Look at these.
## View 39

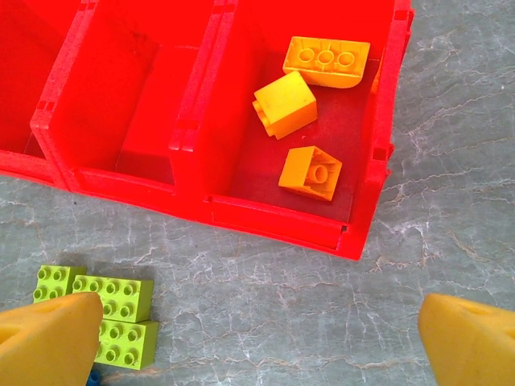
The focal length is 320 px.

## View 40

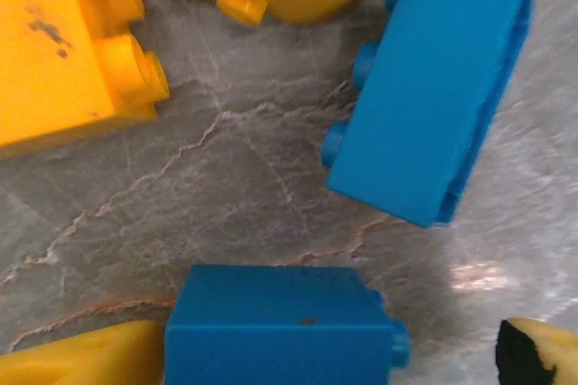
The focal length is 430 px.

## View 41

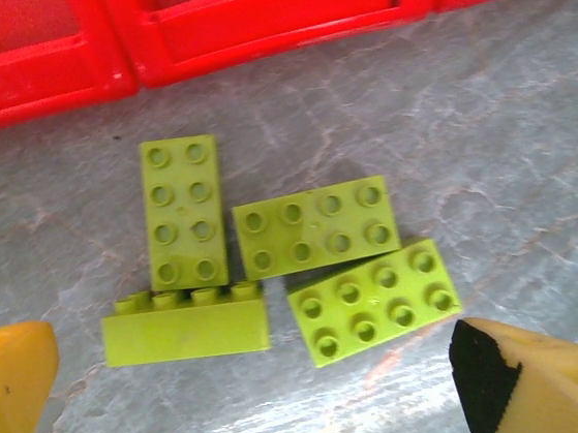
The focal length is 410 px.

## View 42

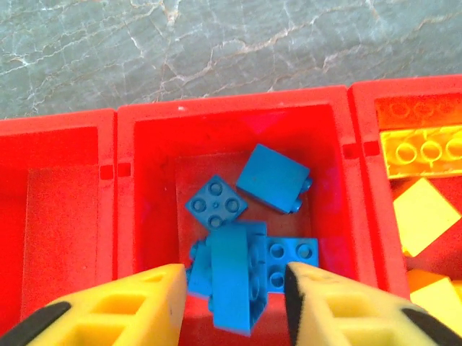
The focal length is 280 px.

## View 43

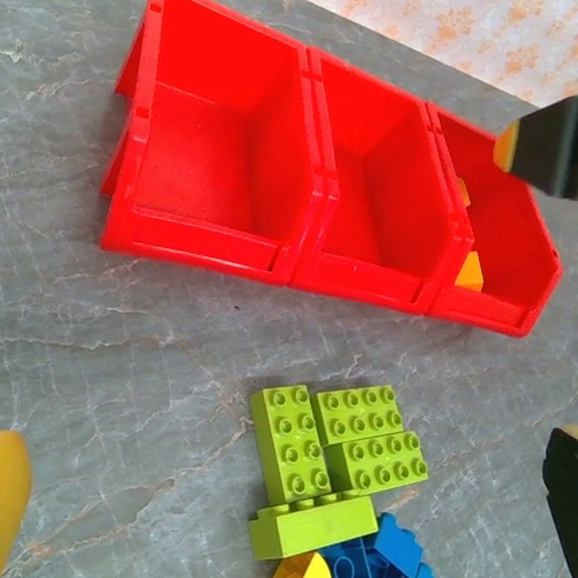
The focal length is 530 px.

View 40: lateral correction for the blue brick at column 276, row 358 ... left by 8mm
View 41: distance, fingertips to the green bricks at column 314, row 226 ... 80mm
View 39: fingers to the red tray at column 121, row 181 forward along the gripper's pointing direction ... 152mm
